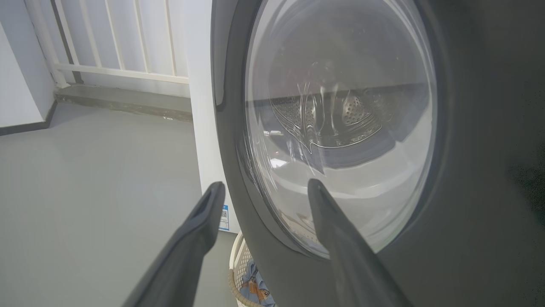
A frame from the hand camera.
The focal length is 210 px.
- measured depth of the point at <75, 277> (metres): 0.483
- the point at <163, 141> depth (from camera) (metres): 1.067
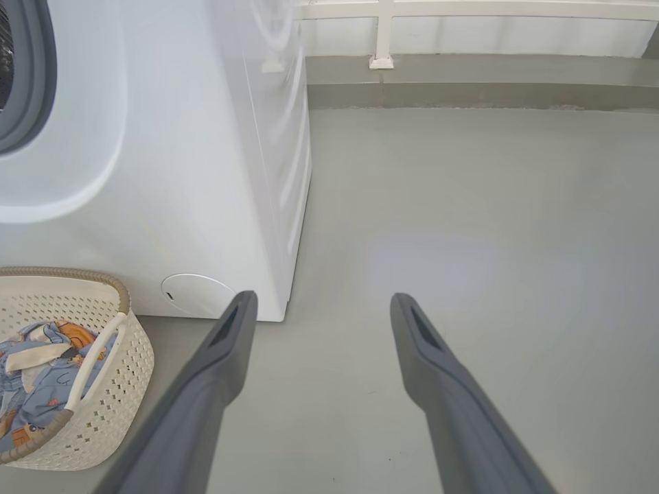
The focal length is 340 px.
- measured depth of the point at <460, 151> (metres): 0.807
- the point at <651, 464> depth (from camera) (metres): 0.357
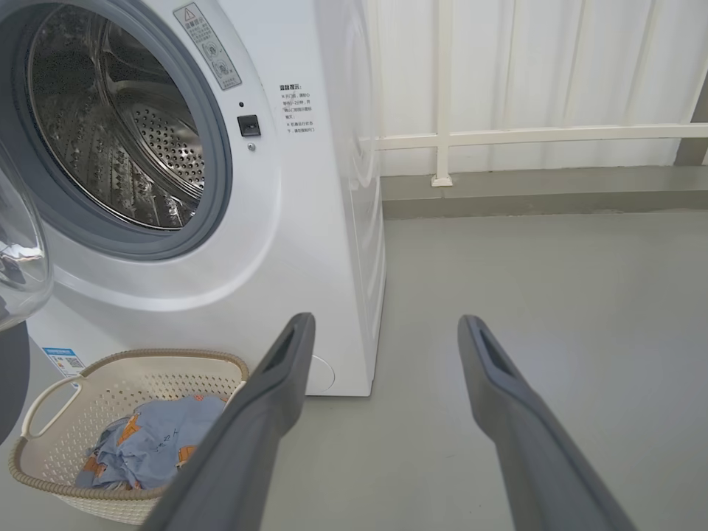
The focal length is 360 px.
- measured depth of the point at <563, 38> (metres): 0.955
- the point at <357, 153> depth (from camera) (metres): 0.498
